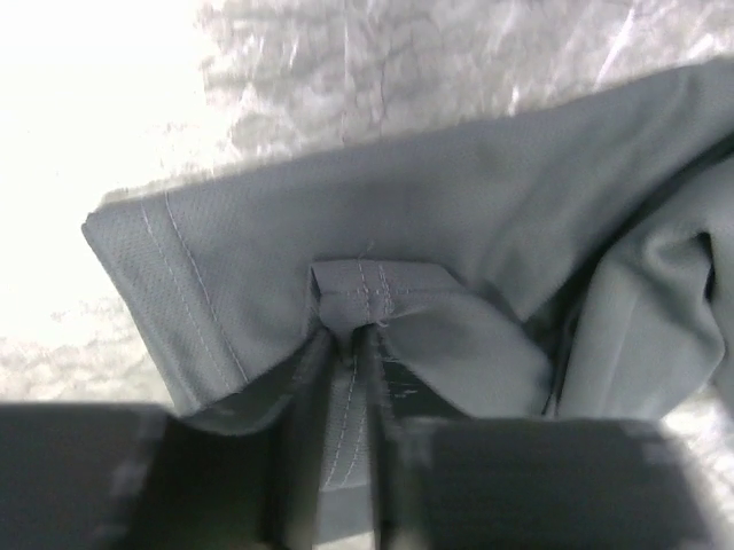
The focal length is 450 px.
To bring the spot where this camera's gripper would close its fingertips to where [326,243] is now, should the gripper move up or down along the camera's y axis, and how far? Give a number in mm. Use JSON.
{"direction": "up", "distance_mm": 28}

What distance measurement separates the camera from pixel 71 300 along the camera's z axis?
0.130 m

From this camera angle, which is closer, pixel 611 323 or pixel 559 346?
pixel 611 323

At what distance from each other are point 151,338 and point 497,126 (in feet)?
0.404

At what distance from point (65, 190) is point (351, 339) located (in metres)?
0.090

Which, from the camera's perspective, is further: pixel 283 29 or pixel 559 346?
pixel 559 346

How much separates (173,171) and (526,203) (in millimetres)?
108

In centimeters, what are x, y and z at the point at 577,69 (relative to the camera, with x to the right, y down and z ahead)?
(6.4, -6.3, 13.4)

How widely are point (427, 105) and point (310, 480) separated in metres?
0.102

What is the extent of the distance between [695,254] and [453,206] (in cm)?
6.8

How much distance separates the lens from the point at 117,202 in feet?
0.395

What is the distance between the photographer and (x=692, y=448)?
9.77 inches

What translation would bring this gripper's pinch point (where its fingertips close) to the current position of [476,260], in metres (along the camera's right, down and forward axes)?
(0.043, -0.024, 0.002)

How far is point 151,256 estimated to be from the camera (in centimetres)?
12.5

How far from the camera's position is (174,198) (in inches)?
4.80

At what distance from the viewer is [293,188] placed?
0.127 meters

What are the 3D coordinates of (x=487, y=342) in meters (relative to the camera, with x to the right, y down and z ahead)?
(0.042, 0.022, 0.153)

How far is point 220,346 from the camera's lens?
0.143 m

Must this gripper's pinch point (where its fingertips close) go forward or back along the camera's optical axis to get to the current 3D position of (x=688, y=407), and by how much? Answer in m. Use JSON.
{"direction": "forward", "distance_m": 0.080}

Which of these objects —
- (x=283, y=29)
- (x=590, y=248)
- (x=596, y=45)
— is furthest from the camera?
(x=590, y=248)

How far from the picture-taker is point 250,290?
13.7 centimetres

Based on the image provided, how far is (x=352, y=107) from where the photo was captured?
0.124m

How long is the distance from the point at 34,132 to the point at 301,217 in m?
0.069

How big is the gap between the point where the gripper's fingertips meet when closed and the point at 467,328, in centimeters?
4.0

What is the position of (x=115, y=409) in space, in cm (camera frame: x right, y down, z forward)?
(-1.9, 1.0, 3.4)

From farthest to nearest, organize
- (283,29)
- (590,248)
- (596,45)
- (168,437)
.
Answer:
(590,248) → (596,45) → (283,29) → (168,437)
